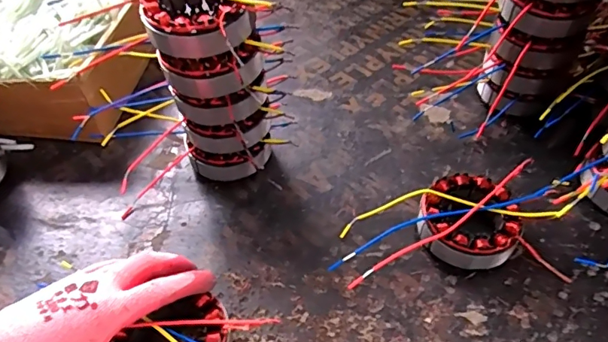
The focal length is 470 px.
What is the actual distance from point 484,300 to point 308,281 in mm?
149

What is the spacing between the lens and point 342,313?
39.3cm

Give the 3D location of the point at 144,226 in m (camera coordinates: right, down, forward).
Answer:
(-0.152, 0.053, 0.451)

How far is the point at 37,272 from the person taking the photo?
41.9 cm

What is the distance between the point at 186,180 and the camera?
492 millimetres

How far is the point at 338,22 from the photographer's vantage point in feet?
2.240

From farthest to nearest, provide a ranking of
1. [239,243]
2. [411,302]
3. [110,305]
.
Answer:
[239,243] > [411,302] > [110,305]

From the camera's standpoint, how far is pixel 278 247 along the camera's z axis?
0.436 metres

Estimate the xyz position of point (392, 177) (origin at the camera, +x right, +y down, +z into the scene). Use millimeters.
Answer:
(91, 7, 488)

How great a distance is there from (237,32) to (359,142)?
20.8cm

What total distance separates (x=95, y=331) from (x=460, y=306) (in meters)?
0.281

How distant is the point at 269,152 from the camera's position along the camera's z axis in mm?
497

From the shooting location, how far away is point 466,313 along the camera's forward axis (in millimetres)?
391

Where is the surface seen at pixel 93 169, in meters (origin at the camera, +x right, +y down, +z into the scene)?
(-0.221, -0.002, 0.497)

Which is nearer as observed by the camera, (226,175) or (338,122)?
(226,175)

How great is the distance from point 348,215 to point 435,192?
85 mm

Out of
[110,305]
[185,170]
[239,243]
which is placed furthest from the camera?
[185,170]

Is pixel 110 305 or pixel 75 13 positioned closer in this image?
pixel 110 305

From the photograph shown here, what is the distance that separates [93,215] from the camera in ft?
1.508

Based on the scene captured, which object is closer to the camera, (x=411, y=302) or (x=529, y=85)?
(x=411, y=302)

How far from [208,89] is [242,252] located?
15.1 centimetres

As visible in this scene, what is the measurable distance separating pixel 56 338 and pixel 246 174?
9.16 inches

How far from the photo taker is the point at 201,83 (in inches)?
14.88
